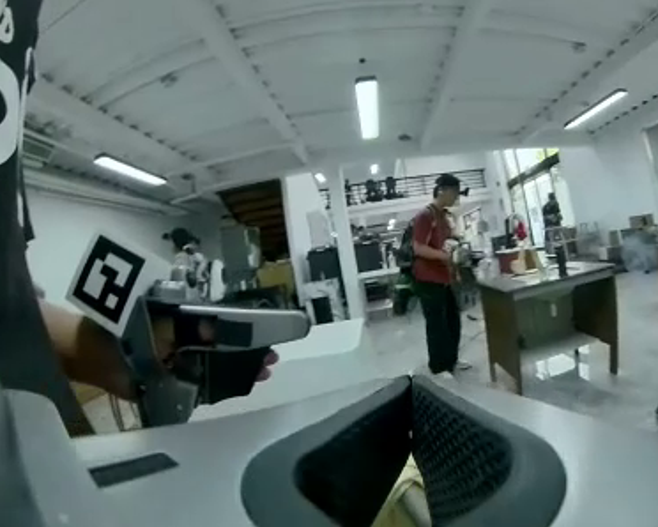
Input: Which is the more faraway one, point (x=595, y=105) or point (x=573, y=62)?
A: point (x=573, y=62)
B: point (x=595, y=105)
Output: B
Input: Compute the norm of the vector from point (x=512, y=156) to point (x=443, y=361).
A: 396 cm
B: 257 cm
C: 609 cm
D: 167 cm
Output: A
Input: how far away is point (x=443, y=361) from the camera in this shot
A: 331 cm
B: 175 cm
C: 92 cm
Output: B
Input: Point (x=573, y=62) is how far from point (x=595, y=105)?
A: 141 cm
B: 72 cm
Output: B
